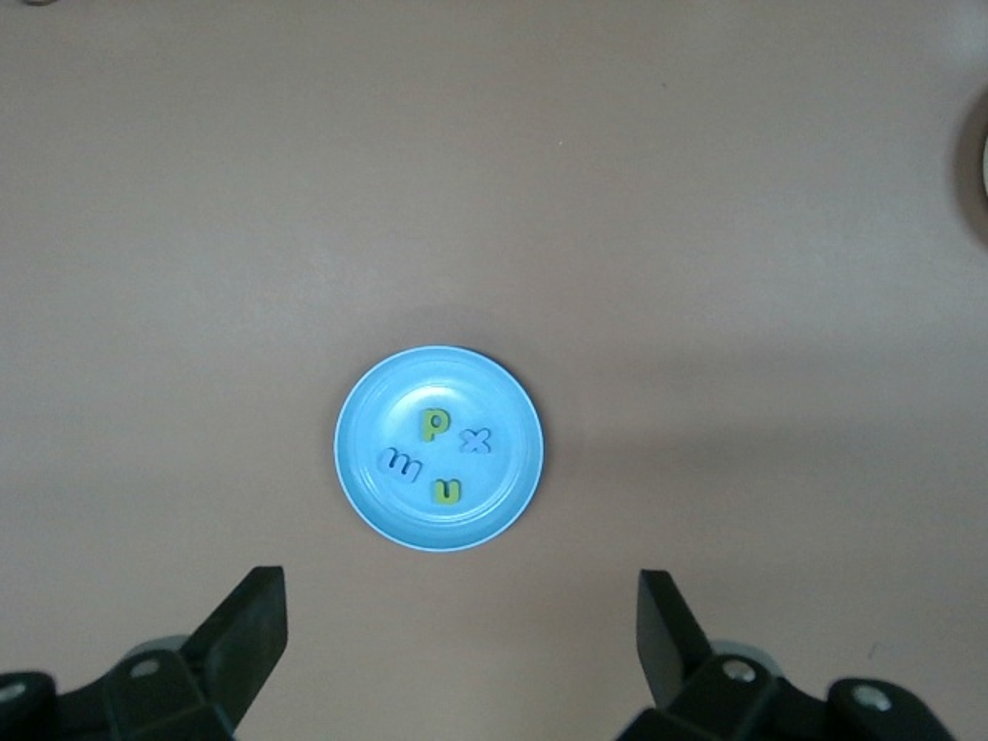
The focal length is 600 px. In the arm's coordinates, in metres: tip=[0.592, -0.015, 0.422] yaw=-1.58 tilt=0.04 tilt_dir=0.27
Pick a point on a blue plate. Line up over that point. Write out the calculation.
Blue plate: pixel (440, 451)
Where the gripper would land: (494, 418)
Error right in the image: about -0.054 m
Error up in the image: about -0.030 m
Image right, in the arm's axes = (cos(yaw), sin(yaw)) = (cos(-1.58), sin(-1.58)) = (-0.009, -1.000)
Image up, in the arm's axes = (-sin(yaw), cos(yaw)) = (1.000, -0.009)
Move = error right * image right + error up * image up = -0.054 * (-0.009, -1.000) + (-0.030) * (1.000, -0.009) = (-0.030, 0.054) m
New position = tip + move = (0.592, -0.015) + (-0.030, 0.054) = (0.562, 0.039) m
Distance to move = sqrt((-0.030)^2 + 0.054^2) = 0.062 m
Already lined up (within 0.02 m)? 0.062 >= 0.02, so no
